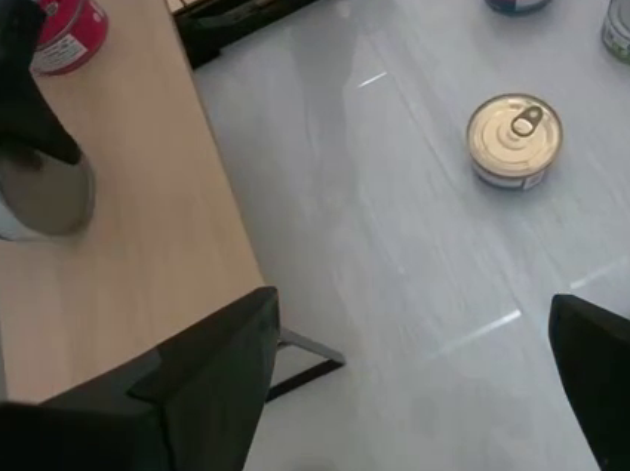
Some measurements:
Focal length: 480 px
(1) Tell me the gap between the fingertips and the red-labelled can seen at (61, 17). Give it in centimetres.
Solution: around 42.7 cm
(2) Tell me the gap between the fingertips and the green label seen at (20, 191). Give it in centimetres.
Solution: around 31.0 cm
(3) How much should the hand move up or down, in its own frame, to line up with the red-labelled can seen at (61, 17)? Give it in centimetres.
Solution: up 8.0 cm
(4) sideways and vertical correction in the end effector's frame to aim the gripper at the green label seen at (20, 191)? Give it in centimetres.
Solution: left 23.8 cm, down 3.0 cm
